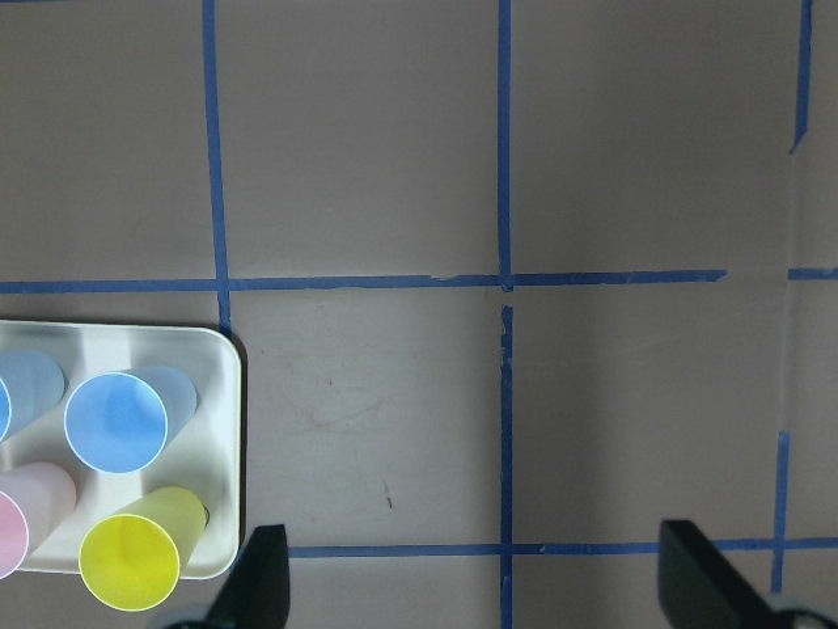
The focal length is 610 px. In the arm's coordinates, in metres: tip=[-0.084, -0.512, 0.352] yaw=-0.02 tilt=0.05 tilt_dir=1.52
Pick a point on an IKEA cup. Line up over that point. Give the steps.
IKEA cup: pixel (123, 416)
Going straight down, the gripper lands at: (440, 357)
Offset right in the image ~ -0.263 m
Offset up in the image ~ -0.040 m
Image right, in the arm's axes = (cos(yaw), sin(yaw)) = (cos(-0.02), sin(-0.02)) = (1.000, -0.020)
Image up, in the arm's axes = (-sin(yaw), cos(yaw)) = (0.020, 1.000)
Move = offset right * image right + offset up * image up = -0.263 * (1.000, -0.020) + (-0.040) * (0.020, 1.000) = (-0.264, -0.035) m
Target = tip + move = (-0.084, -0.512) + (-0.264, -0.035) = (-0.348, -0.547) m
Distance to move = sqrt((-0.264)**2 + (-0.035)**2) = 0.266 m
Lined up already (within 0.02 m)? 0.266 >= 0.02, so no
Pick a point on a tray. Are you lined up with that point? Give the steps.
Tray: pixel (202, 459)
Going straight down, the gripper lands at: (440, 357)
Offset right in the image ~ -0.209 m
Offset up in the image ~ -0.086 m
Image right, in the arm's axes = (cos(yaw), sin(yaw)) = (cos(-0.02), sin(-0.02)) = (1.000, -0.020)
Image up, in the arm's axes = (-sin(yaw), cos(yaw)) = (0.020, 1.000)
Move = offset right * image right + offset up * image up = -0.209 * (1.000, -0.020) + (-0.086) * (0.020, 1.000) = (-0.211, -0.082) m
Target = tip + move = (-0.084, -0.512) + (-0.211, -0.082) = (-0.295, -0.594) m
Distance to move = sqrt((-0.211)**2 + (-0.082)**2) = 0.226 m
Lined up (within 0.02 m)? 0.226 >= 0.02, so no
